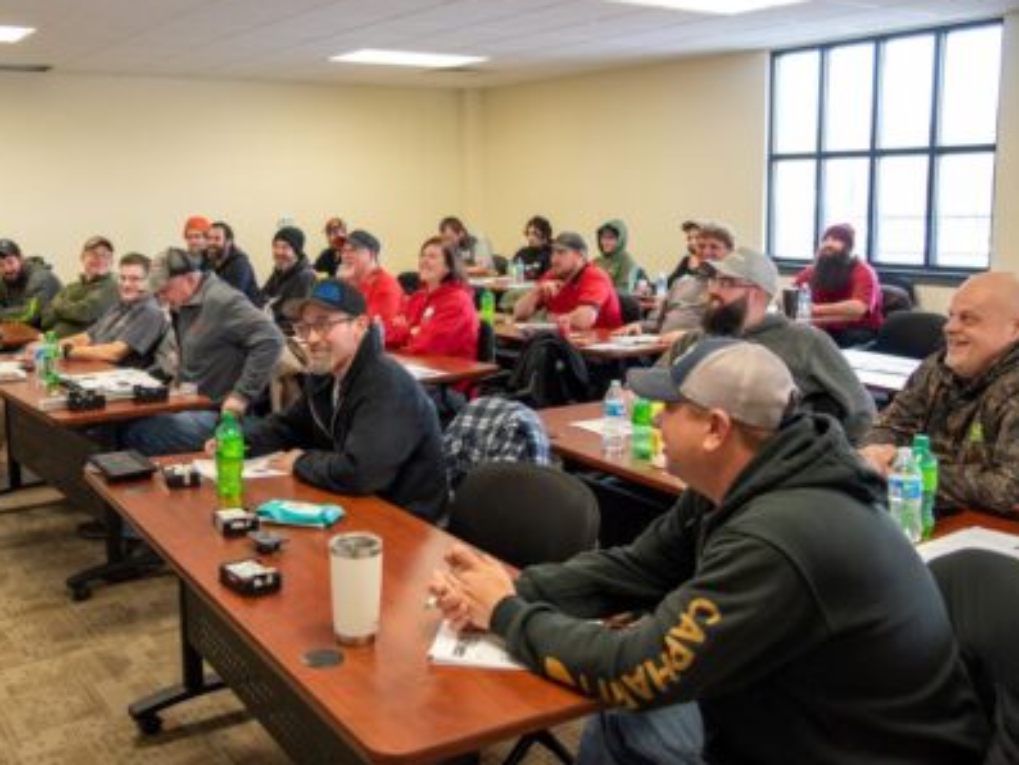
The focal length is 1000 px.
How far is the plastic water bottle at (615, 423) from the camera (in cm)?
326.6
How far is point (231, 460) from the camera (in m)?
2.48
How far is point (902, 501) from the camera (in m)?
2.21
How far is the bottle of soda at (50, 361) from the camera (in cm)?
448.6
